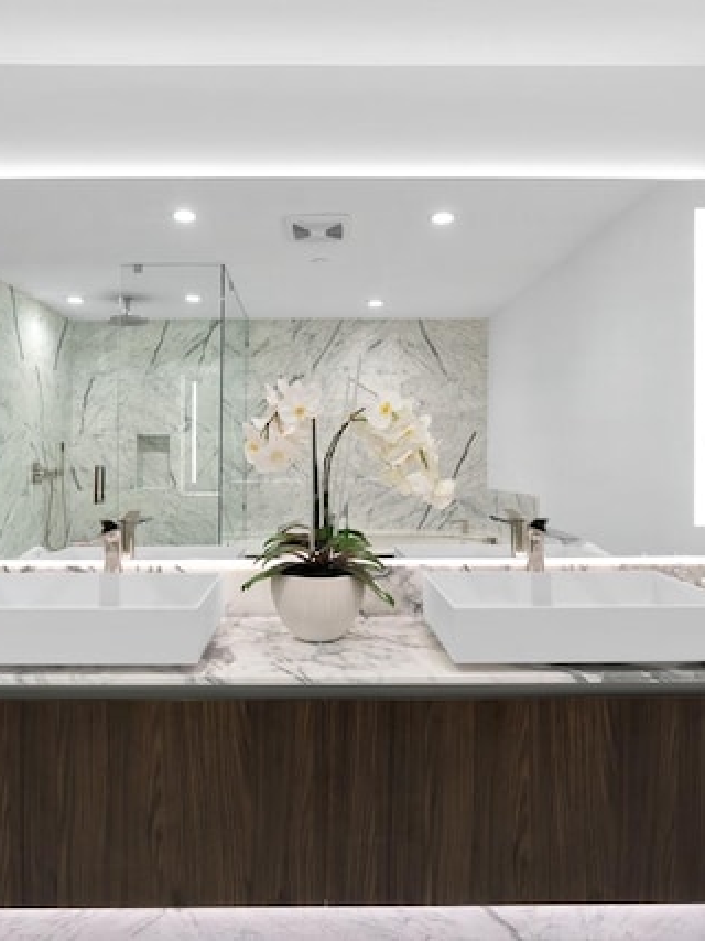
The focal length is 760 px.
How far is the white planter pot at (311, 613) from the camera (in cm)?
174.0
